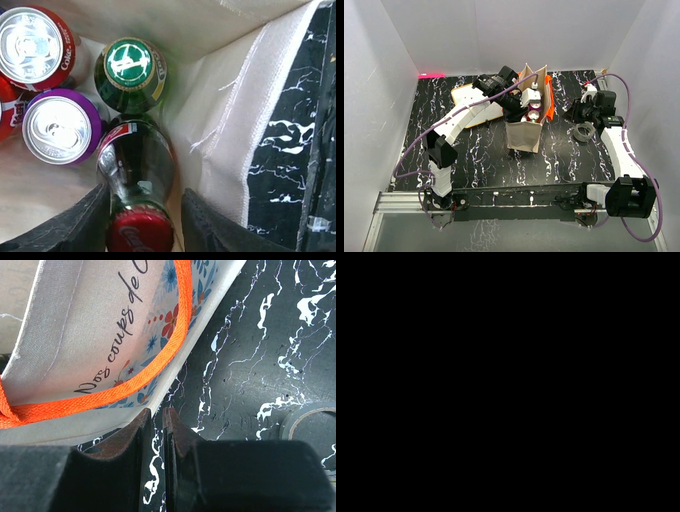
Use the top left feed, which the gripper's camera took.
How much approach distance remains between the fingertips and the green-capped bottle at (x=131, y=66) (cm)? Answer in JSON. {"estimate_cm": 5.8}
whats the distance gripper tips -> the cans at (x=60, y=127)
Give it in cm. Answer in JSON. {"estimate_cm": 11.6}
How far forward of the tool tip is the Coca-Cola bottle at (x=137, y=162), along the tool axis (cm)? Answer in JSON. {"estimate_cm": 1.9}
